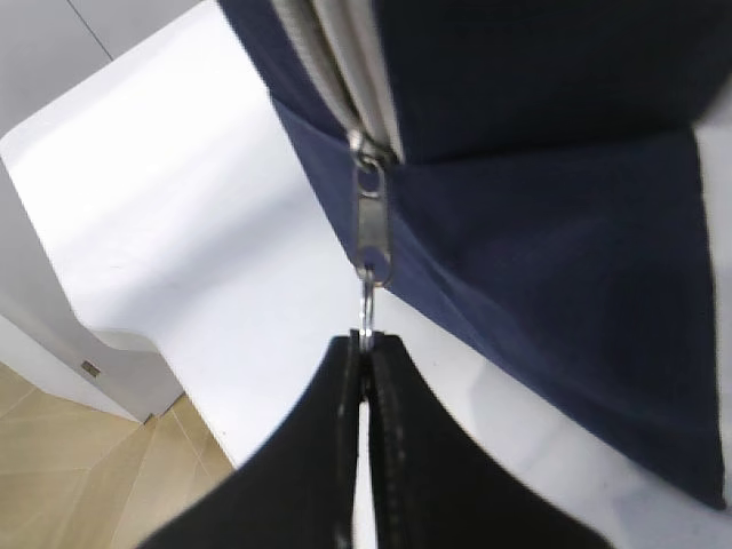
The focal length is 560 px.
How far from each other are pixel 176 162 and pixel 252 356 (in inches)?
7.60

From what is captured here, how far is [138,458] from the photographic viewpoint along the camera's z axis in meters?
1.205

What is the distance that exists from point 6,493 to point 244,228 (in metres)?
1.373

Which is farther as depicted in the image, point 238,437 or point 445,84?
point 238,437

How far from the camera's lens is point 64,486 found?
123.1 cm

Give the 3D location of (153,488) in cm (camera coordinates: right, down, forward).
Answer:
(-43.0, 47.3, 113.5)

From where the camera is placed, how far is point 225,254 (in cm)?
27.5

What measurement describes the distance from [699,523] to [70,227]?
0.359 m

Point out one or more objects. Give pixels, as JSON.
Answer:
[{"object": "zipper slider", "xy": [372, 222]}]

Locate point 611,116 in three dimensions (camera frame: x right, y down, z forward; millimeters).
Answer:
(39, -22, 91)

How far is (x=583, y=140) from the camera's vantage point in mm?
97

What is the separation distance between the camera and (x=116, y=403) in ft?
4.000

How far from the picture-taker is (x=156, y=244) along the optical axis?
30.5cm

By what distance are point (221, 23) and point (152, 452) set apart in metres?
0.976

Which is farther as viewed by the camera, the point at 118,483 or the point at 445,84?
the point at 118,483

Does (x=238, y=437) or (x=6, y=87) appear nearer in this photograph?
(x=238, y=437)

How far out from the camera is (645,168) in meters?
0.097

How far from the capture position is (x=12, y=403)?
150.8cm
